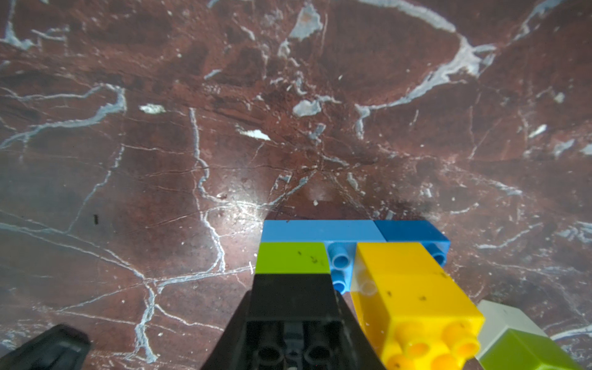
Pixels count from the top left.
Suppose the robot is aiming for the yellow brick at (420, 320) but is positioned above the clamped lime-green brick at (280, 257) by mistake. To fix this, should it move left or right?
Right.
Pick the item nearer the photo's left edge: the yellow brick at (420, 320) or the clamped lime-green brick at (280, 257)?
The clamped lime-green brick.
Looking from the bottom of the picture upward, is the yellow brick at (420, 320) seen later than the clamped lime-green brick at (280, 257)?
No.
